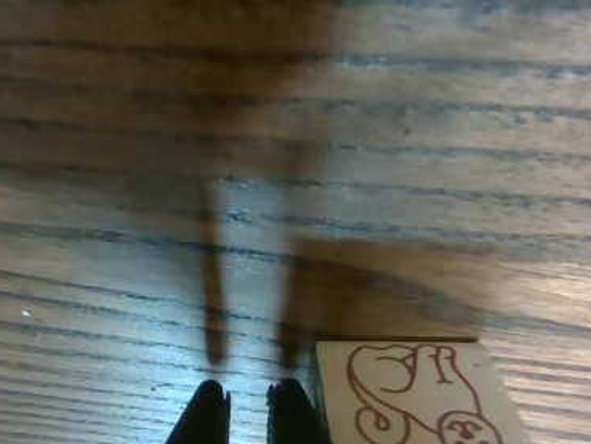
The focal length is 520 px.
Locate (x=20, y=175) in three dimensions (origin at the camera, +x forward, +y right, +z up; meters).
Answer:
(0.070, -0.039, 0.007)

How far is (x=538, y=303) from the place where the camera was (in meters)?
0.093

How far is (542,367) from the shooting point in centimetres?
10.4

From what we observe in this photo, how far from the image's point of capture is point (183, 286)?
84 millimetres

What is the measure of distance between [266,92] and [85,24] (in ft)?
0.076

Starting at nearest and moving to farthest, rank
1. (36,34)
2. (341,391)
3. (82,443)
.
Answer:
1. (36,34)
2. (341,391)
3. (82,443)

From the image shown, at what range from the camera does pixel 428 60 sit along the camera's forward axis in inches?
2.58

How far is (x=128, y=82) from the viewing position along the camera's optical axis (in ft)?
0.208

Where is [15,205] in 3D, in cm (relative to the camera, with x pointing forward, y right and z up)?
(7.3, -4.1, 0.2)

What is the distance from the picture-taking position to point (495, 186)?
7.7 cm

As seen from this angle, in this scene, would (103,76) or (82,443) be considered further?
(82,443)

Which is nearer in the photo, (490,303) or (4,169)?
(4,169)

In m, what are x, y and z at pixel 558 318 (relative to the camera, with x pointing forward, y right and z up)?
(0.096, 0.045, -0.017)

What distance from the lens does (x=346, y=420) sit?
3.29 inches

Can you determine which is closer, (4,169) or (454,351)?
(4,169)

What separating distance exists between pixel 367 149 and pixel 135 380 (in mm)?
63

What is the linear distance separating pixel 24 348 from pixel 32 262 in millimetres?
22

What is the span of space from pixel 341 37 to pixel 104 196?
0.039 meters

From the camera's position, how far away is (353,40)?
0.063 meters

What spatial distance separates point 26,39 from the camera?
0.059 m

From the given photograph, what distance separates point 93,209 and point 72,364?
37 mm

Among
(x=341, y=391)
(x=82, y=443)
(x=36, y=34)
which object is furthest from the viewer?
(x=82, y=443)
